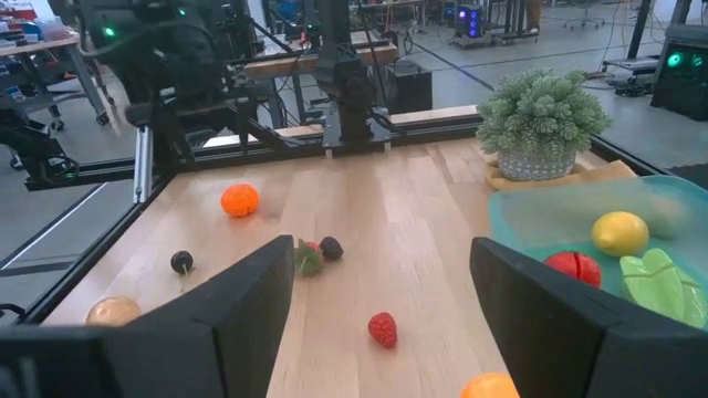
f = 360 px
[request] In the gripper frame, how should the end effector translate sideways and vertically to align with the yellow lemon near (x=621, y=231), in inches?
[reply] right: 9.5 / down: 3.7
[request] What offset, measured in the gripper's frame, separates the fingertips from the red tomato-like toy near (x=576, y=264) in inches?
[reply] right: 6.9 / down: 4.0 / forward: 6.3
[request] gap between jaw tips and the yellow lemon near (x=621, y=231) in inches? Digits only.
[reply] 12.9
